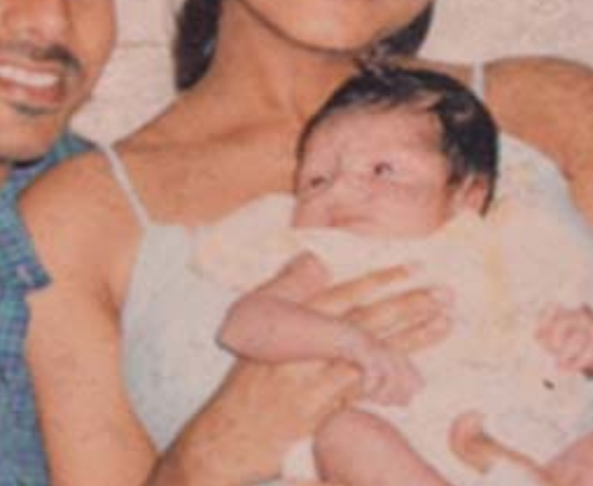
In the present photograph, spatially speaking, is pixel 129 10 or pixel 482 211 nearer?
pixel 482 211

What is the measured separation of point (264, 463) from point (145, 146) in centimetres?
28

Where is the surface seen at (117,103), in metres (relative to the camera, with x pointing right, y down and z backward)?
(-0.18, -0.14, -1.70)

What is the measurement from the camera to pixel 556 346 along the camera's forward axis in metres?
1.09

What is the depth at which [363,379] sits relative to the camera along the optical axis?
1.04 metres

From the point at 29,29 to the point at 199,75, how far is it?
38cm

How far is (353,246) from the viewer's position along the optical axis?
1.07 meters

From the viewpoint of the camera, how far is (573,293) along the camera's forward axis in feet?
3.72

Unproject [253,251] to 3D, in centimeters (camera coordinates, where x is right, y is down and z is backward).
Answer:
(-3, 1, -112)

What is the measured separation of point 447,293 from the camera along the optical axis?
1.07 meters

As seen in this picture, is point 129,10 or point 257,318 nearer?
point 257,318

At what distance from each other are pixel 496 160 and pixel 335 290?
0.16 metres

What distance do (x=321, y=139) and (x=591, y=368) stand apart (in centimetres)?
23

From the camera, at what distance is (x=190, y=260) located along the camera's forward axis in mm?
1159

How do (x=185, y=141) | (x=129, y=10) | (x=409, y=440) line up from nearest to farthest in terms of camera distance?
(x=409, y=440) < (x=185, y=141) < (x=129, y=10)

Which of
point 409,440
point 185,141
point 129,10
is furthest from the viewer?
point 129,10

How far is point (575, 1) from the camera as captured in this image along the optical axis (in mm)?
1700

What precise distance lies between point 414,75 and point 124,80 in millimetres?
635

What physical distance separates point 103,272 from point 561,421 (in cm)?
34

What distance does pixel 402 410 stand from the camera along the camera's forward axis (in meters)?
1.05

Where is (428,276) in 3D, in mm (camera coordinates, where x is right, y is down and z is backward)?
(84, 21, -1068)

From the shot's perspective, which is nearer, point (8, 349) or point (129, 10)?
point (8, 349)

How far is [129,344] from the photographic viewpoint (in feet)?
3.87
